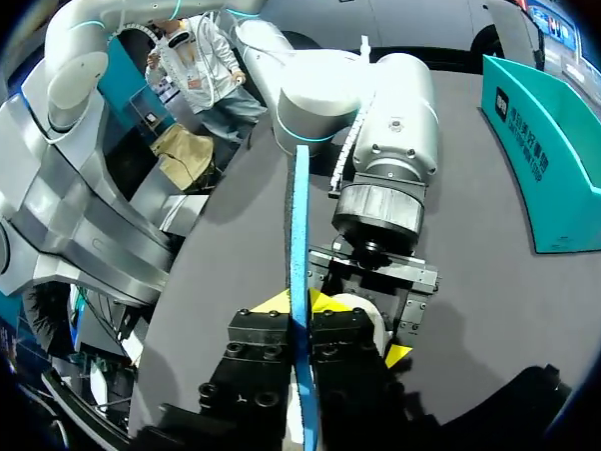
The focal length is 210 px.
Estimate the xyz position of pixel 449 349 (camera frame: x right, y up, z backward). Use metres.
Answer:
(0.160, -0.137, -0.157)

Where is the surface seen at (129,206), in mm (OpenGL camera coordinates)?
(-572, 54, -536)

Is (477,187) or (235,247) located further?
(235,247)

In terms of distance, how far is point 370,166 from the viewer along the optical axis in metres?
0.20

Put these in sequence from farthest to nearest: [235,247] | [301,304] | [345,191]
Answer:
[235,247] > [345,191] > [301,304]

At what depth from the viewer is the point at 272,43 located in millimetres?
267

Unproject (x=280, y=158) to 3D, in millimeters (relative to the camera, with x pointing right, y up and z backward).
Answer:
(-43, 140, -427)

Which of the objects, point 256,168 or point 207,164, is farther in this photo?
point 207,164

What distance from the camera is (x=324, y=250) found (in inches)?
8.29

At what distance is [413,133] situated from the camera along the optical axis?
0.17 metres

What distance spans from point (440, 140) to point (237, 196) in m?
0.41

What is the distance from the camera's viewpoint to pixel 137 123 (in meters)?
1.37

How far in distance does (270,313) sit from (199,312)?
27.1 cm

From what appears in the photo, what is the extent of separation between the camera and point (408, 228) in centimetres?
12.1

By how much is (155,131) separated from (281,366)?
89.00 inches

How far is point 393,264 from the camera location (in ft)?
0.56

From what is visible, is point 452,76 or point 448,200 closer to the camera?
point 448,200

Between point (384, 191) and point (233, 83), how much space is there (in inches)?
57.85

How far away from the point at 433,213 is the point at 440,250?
0.181 feet

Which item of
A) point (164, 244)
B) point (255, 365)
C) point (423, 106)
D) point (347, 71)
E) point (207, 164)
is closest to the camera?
point (255, 365)

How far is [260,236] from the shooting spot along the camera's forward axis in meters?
0.33

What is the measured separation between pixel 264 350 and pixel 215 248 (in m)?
0.31

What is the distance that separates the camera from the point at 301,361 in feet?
0.30
